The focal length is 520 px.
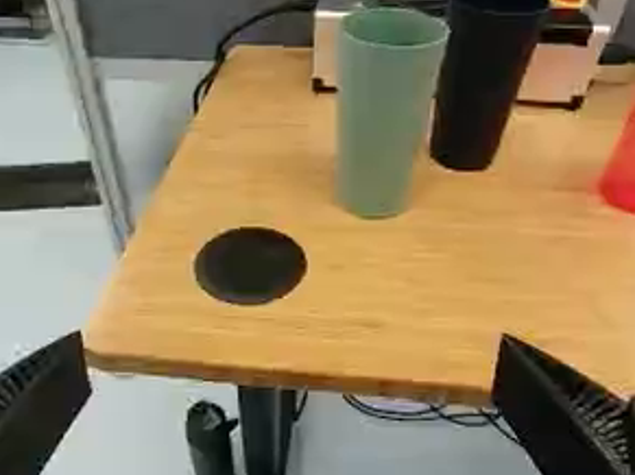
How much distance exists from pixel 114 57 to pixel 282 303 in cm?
69.3

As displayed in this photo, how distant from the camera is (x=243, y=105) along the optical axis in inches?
26.70

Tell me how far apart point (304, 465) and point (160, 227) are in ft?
2.266

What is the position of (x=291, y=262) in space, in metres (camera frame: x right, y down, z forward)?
(-0.024, 0.021, 0.444)

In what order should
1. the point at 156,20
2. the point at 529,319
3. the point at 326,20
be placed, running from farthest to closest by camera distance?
the point at 156,20 > the point at 326,20 > the point at 529,319

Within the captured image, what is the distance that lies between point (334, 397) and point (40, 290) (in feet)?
2.647

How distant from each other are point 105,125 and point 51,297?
57.3cm

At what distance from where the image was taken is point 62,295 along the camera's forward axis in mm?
1311

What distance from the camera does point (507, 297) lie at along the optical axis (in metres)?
0.425

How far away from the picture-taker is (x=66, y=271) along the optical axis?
137.1 centimetres

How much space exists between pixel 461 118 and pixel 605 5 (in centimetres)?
46.1

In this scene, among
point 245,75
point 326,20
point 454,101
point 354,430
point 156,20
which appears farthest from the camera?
point 354,430

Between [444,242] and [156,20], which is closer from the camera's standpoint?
[444,242]

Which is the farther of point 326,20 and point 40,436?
point 326,20

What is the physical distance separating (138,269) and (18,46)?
2.722 m

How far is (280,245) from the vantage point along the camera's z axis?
461 mm

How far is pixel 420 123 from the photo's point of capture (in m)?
0.436

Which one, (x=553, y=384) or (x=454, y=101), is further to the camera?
(x=454, y=101)

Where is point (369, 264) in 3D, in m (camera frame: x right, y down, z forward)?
(0.043, 0.023, 0.448)

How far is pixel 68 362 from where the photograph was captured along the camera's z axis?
0.535 ft

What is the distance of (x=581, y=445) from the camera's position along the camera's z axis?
13.4 centimetres

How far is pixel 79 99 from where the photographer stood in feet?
3.023

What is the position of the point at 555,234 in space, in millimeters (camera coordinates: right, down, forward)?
(216, -3, 488)
